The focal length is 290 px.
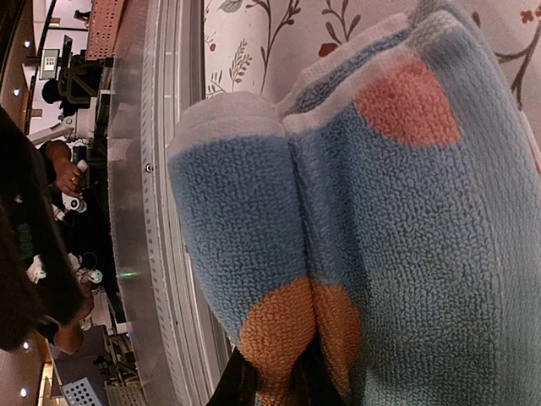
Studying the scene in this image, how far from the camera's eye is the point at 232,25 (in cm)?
14.9

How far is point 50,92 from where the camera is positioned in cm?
230.8

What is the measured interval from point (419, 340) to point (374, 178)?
0.04 meters

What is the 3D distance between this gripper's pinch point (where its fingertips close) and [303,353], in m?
0.02

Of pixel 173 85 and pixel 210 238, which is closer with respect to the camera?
pixel 210 238

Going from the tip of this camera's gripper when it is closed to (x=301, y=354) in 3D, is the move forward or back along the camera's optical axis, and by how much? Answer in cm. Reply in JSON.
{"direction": "back", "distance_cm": 1.8}

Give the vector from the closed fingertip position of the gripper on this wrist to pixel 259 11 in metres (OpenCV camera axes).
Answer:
(-0.008, -0.151, 0.034)

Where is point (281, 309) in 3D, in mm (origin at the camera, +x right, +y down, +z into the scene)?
(2, 29, 73)

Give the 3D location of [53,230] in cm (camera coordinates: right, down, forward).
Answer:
(-8.3, 1.1, 8.8)

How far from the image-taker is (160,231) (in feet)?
0.86

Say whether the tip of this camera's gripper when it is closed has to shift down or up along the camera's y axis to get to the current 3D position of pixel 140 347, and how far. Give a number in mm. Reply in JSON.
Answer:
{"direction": "down", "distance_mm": 225}

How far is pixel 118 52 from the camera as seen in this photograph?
554mm

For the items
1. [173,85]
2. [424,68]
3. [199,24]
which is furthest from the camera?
[173,85]

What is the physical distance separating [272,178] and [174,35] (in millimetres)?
234

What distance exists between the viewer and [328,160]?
77 mm

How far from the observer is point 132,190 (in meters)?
0.37

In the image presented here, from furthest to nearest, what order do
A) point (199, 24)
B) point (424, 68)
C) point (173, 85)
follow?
1. point (173, 85)
2. point (199, 24)
3. point (424, 68)

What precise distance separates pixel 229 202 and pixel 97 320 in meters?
1.03

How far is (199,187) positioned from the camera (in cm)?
7.1

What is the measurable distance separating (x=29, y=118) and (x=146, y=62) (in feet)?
11.58

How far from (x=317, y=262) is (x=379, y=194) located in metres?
0.03

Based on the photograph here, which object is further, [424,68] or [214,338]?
[214,338]

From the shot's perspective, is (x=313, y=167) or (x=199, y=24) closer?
(x=313, y=167)

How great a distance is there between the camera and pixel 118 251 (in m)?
0.53

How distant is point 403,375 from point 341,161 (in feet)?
0.21

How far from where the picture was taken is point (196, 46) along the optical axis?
0.19m

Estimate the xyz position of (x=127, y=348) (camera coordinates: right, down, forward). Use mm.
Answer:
(-369, 376, 607)
